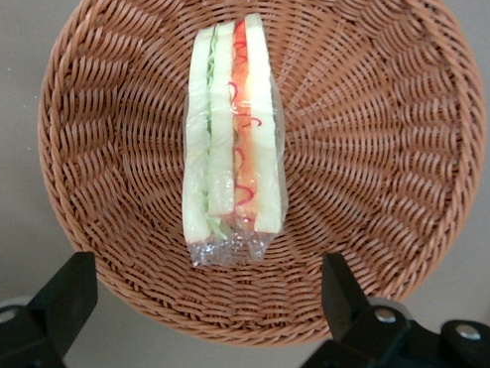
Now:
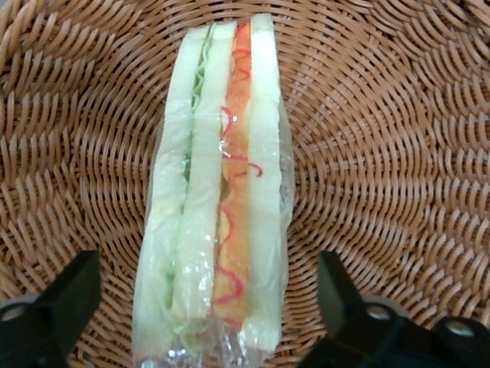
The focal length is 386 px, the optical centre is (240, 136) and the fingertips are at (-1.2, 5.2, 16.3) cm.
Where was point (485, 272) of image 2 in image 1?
[439, 194]
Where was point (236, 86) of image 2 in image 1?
[238, 67]
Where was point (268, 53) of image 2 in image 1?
[259, 42]
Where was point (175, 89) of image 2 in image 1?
[194, 74]
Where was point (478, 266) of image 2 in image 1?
[434, 191]
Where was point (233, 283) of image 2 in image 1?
[247, 192]
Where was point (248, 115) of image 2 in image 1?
[248, 85]
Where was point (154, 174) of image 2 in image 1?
[186, 131]
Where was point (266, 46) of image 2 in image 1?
[257, 37]
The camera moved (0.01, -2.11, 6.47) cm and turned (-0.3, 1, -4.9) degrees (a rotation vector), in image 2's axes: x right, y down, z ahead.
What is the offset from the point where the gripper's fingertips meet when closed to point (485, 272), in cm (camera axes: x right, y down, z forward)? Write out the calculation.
In image 1: (439, 194)
Lens distortion: small
Without the rotation = (439, 194) rotated by (0.3, -1, 4.9) degrees = (425, 208)
Parallax in y = 208 - 272 = -64 px
Pixels from centre = 208 - 136 = 72 px
Depth = (focal length * move down - pixels from centre * move ahead) / parallax = (386 * (-2.11) - 72 * 6.47) / (-64) = (-814.46 - 465.84) / (-64) = -1280.3 / (-64) = 20.0 cm
Right of the camera = (x - centre x) * depth / focal length = (485 - 240) * 20.0 / 386 = 12.7 cm
Down from the camera = (y - centre y) * depth / focal length = (272 - 136) * 20.0 / 386 = 7.0 cm
Offset = (right, down, depth) - fingertips = (12.7, 7.0, 20.0) - (-1.2, 5.2, 16.3) = (13.9, 1.8, 3.7) cm
Between the fingers? no
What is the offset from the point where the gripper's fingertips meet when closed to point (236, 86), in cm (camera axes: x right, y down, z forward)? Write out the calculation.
In image 1: (238, 67)
Lens distortion: small
Without the rotation = (238, 67) rotated by (0.3, -1, 4.9) degrees = (237, 65)
Parallax in y = 65 - 86 = -21 px
Pixels from centre = 65 - 136 = -71 px
Depth = (focal length * move down - pixels from centre * move ahead) / parallax = (386 * (-2.11) - (-71) * 6.47) / (-21) = (-814.46 - (-459.37)) / (-21) = -355.09 / (-21) = 16.9 cm
Right of the camera = (x - centre x) * depth / focal length = (236 - 240) * 16.9 / 386 = -0.2 cm
Down from the camera = (y - centre y) * depth / focal length = (86 - 136) * 16.9 / 386 = -2.2 cm
Offset = (right, down, depth) - fingertips = (-0.2, -2.2, 16.9) - (-1.2, 5.2, 16.3) = (1.0, -7.4, 0.6) cm
Between the fingers? no
